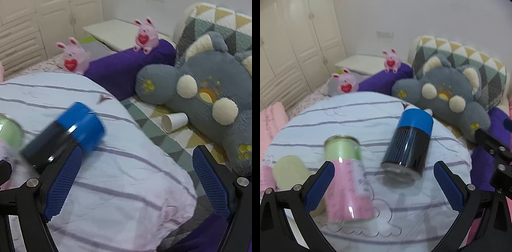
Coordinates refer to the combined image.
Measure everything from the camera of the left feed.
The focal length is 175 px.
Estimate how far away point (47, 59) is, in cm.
182.6
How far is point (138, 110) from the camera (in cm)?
76.6
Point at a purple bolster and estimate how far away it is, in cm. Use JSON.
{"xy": [128, 67], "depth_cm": 73.6}
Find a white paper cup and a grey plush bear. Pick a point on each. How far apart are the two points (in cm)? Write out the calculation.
White paper cup: at (175, 122), depth ≈ 64.1 cm
Grey plush bear: at (213, 101), depth ≈ 56.8 cm
Gap in the image plane ≈ 14.6 cm
Depth gap = 64.1 − 56.8 = 7.3 cm
Total distance = √(gap in the image plane² + depth gap²) = √(14.6² + 7.3²) = 16.3 cm
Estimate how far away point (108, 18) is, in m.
1.879
